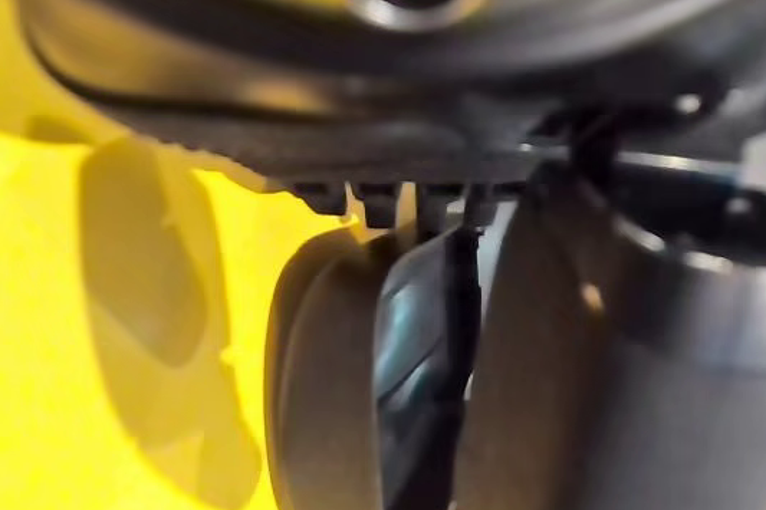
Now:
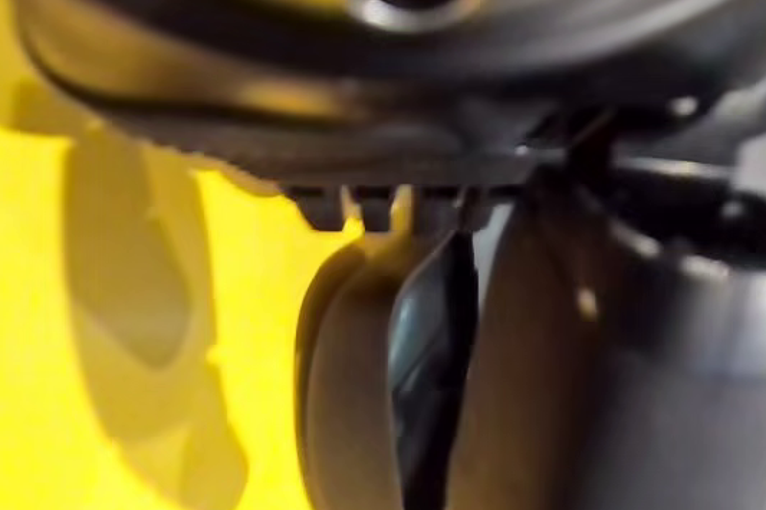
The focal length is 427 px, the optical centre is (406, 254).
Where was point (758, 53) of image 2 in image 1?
on the gripper
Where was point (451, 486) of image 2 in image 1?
on the gripper
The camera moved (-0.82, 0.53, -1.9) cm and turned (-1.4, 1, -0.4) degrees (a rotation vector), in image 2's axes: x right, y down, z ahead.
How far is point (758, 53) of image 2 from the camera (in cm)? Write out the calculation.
Same point in image 1: it moves with the camera, so can't triangulate
Depth by eye ≈ 4.8 cm
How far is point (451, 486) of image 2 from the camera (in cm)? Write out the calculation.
Same point in image 1: it moves with the camera, so can't triangulate
Depth by eye ≈ 7.9 cm
